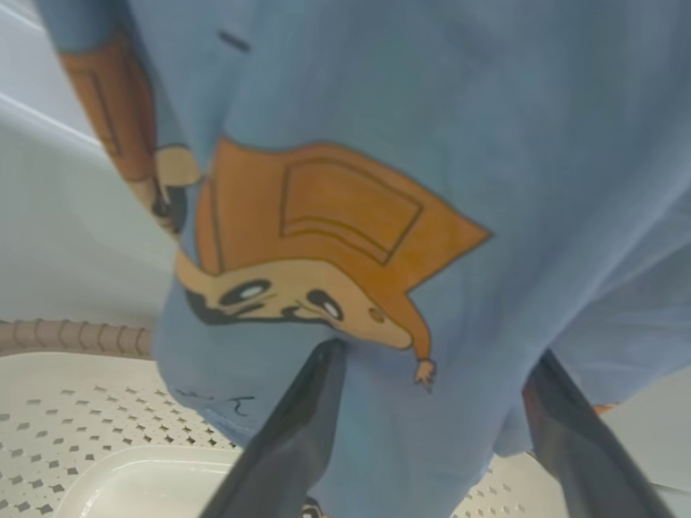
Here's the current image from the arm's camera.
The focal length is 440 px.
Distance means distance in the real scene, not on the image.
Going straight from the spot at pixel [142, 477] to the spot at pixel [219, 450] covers 1.7 inches.
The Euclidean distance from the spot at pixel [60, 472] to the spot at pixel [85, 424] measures 1.2 inches.
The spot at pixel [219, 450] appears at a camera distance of 10.3 inches.
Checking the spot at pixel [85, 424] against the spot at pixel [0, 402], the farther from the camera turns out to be the spot at pixel [85, 424].
